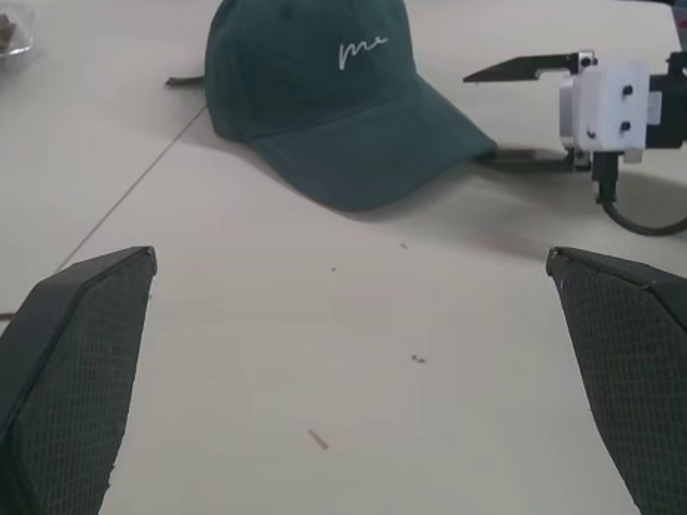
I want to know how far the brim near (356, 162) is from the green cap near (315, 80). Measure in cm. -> 6.5
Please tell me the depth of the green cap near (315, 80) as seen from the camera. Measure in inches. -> 16.1
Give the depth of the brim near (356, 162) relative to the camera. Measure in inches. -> 15.6
